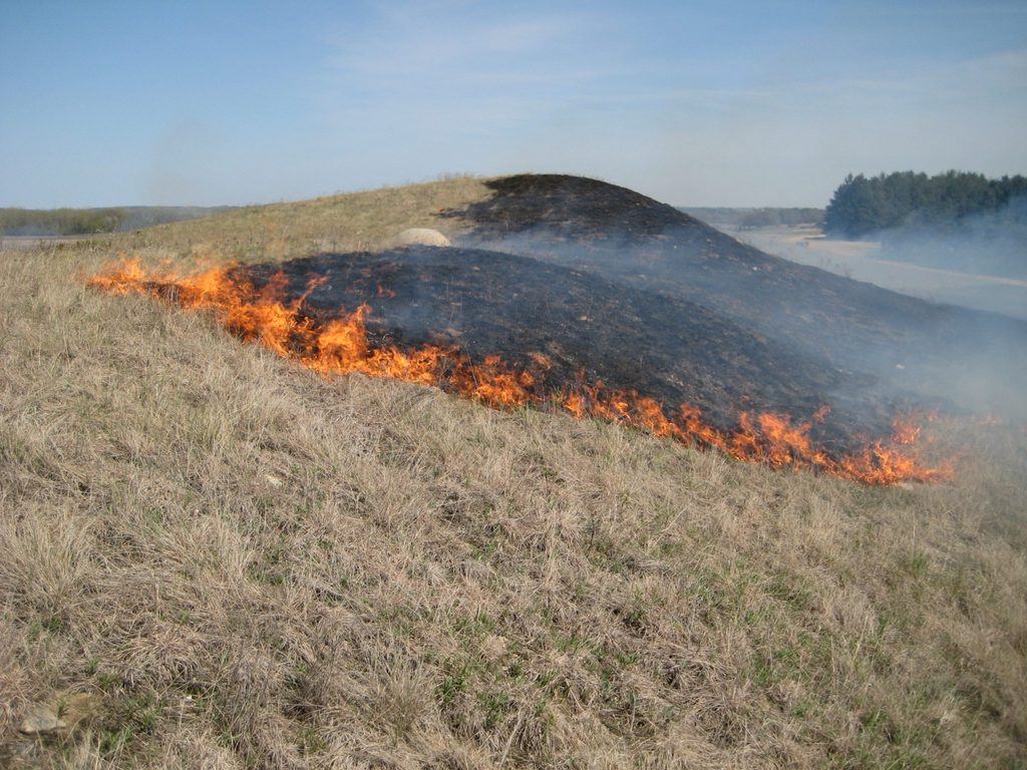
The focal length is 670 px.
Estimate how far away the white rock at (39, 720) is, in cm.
241.6
